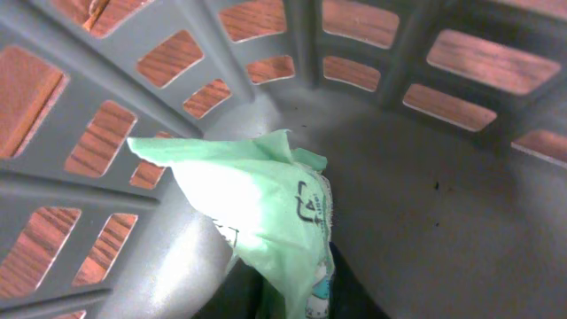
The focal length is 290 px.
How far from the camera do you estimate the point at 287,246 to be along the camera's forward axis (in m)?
0.074

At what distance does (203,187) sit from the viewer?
0.076 meters

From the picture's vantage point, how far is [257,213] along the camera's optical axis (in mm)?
75

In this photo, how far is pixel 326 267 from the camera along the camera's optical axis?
78 millimetres

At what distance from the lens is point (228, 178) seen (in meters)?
0.075

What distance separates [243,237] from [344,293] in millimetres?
28

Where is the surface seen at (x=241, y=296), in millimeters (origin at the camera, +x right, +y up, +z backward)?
(-10, -30, -62)

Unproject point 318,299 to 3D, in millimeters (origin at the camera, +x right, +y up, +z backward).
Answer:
(9, -36, -74)

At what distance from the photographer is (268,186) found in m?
0.076

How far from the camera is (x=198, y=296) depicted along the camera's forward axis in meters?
0.117

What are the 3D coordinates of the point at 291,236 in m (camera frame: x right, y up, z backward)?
(0.001, -0.020, -0.074)

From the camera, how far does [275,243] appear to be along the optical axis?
0.244 feet

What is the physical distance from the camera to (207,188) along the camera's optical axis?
0.250 feet
